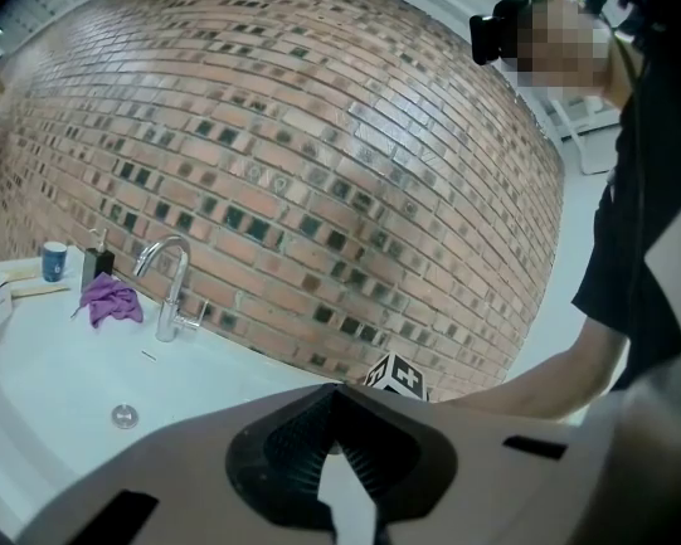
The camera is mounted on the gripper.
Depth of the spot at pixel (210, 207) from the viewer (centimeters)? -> 39.9
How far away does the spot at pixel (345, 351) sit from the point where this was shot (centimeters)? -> 50.7
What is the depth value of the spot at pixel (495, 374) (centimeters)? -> 69.5
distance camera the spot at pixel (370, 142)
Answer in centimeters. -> 46.8
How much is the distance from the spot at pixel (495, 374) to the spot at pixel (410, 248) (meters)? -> 0.790
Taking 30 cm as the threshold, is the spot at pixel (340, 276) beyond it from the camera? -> yes
